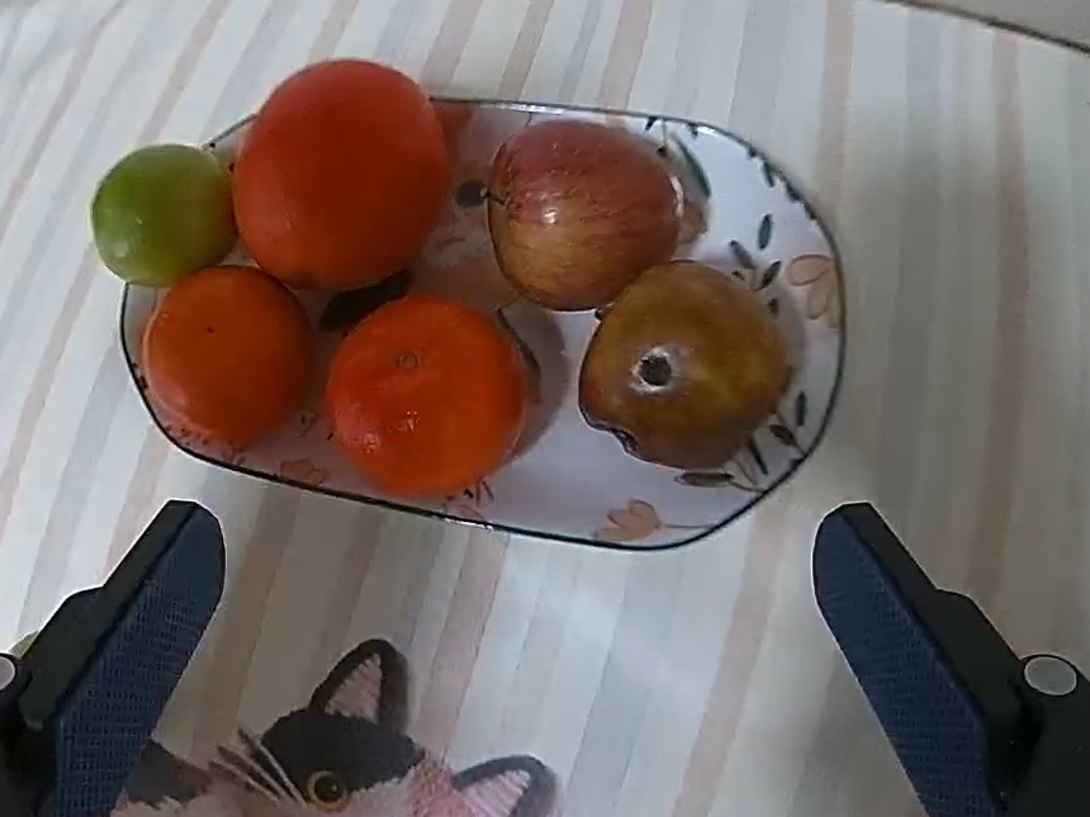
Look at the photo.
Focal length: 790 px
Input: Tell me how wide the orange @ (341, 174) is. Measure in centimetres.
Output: 7.5 centimeters
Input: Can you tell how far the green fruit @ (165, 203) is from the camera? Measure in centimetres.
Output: 26.2 centimeters
